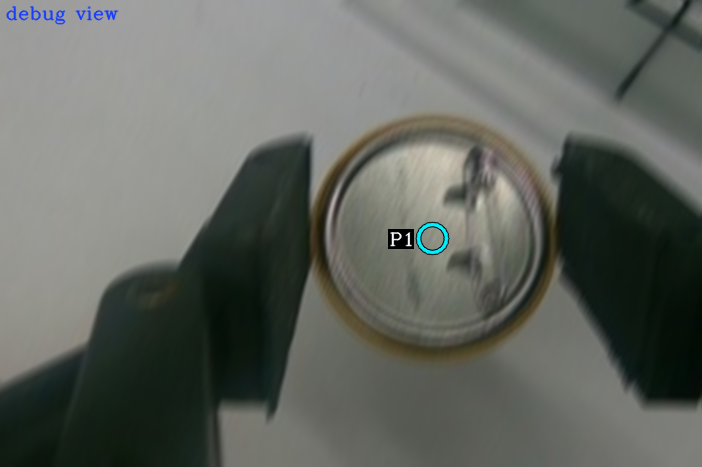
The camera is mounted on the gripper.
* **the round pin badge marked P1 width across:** 38 mm
